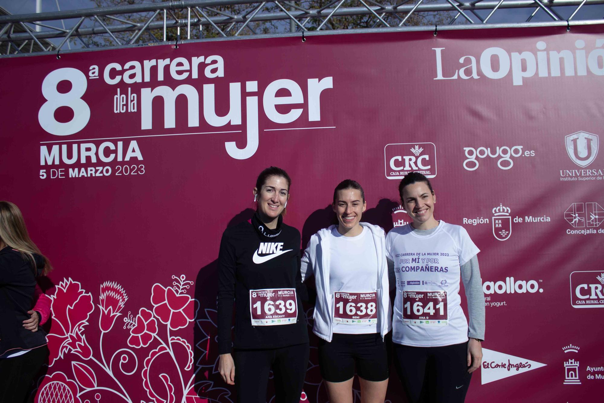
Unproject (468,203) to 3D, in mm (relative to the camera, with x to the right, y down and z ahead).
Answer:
(1284, 19, 2988)

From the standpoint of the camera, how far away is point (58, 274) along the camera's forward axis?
3166 millimetres

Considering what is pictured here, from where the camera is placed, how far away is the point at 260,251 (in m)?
2.26

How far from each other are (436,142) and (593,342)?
1.87 meters

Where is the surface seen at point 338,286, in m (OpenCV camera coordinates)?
(0.23, 0.52, 2.39)

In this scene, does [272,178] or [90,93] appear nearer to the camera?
[272,178]

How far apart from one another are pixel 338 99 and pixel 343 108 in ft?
0.26

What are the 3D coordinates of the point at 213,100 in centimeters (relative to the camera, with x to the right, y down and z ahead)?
(-73, -82, 315)

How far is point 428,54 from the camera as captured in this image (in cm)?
309

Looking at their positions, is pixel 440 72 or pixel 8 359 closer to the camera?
pixel 8 359

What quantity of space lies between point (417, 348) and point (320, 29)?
2.51m

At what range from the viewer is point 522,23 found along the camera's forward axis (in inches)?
120

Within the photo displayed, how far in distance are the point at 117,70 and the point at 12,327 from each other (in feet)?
6.82

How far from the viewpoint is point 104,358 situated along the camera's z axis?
10.1 feet

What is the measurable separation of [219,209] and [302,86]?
47.1 inches

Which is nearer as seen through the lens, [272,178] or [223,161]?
[272,178]

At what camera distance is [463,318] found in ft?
7.55

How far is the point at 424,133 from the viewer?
3.04 metres

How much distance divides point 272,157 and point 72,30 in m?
2.07

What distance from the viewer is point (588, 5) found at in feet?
10.3

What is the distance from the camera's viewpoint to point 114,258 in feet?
10.3
